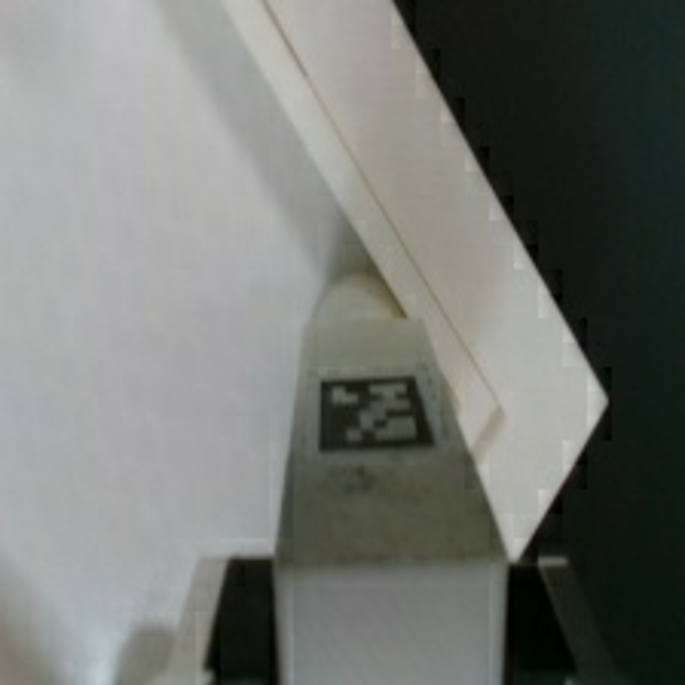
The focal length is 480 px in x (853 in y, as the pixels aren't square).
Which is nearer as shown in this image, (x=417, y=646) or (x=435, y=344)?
(x=417, y=646)

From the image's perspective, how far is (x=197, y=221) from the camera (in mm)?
144

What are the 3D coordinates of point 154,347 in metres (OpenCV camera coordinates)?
(-0.060, 0.002, 0.149)

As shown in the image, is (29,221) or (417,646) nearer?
(417,646)

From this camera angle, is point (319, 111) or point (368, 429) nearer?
point (368, 429)

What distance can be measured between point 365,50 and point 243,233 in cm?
5.2

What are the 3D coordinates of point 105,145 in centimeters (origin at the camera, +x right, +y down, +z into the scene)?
(-7.0, -3.1, 13.9)

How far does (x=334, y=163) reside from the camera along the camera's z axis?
0.389 ft

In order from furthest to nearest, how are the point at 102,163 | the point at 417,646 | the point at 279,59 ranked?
the point at 102,163, the point at 279,59, the point at 417,646

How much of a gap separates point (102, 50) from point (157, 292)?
41 millimetres

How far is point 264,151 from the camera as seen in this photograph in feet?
0.466

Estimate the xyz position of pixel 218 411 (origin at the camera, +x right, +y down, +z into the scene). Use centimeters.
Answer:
(-4.1, 1.3, 15.4)

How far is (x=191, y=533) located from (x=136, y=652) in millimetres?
32

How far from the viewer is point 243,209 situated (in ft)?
0.474

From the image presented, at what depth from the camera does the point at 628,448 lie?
16.3cm

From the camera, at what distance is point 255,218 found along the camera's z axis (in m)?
0.145

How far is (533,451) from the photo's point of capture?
0.436 ft

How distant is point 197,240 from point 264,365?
0.029m

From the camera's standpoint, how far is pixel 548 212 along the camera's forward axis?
0.150 metres

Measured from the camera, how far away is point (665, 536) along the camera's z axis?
16.9 centimetres

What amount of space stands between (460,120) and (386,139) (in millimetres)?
37

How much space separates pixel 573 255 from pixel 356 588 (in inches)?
4.68

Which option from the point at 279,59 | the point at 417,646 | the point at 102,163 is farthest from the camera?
the point at 102,163
